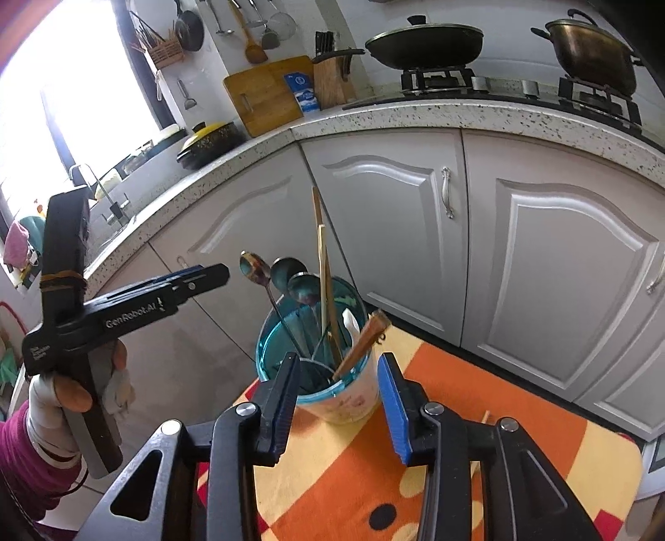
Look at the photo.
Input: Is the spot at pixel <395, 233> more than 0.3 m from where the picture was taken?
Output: Yes.
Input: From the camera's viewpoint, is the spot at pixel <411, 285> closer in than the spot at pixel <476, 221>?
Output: No.
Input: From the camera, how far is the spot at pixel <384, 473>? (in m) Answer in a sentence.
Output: The photo places the spot at pixel <384, 473> at a depth of 0.23 m.
